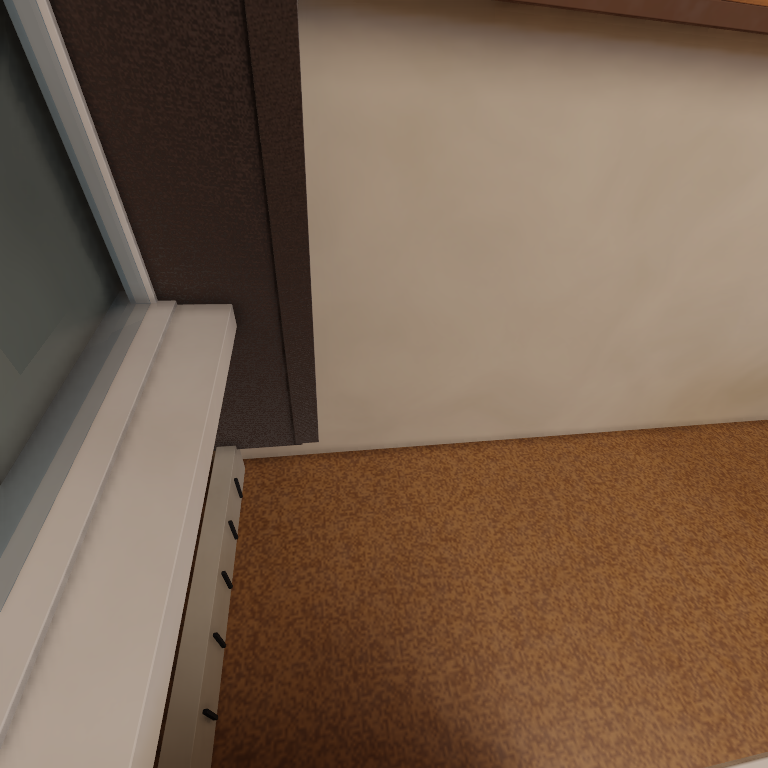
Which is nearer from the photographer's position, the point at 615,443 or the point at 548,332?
the point at 548,332

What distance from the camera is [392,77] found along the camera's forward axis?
2.309ft

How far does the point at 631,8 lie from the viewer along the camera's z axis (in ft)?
1.999

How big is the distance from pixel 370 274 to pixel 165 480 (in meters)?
0.649

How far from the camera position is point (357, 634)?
1035 millimetres

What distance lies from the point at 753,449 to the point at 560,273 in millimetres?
1346

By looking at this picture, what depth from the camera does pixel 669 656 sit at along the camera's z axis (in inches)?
41.70

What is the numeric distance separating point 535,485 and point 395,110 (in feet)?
4.042

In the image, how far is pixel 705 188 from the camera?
94.6 centimetres

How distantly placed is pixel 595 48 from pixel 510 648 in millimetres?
1359

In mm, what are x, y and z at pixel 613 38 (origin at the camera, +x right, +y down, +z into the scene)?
(418, -629, 714)

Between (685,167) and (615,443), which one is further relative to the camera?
(615,443)

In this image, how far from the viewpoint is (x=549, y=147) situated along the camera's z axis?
82.7 cm

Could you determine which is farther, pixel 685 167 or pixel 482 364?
pixel 482 364

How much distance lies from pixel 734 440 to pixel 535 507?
3.389 ft

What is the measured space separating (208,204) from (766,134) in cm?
120.8

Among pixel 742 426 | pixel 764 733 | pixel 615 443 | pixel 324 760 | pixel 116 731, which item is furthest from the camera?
pixel 742 426

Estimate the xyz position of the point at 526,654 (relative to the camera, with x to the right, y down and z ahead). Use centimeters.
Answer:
(37.6, 71.4, 103.4)

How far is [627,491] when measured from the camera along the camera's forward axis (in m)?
1.433

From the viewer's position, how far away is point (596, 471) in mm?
1486

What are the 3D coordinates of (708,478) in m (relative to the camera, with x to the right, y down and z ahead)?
(1.248, 0.364, 1.507)

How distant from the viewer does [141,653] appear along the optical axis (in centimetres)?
39.3

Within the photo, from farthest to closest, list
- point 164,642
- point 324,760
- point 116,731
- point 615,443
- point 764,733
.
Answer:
1. point 615,443
2. point 764,733
3. point 324,760
4. point 164,642
5. point 116,731
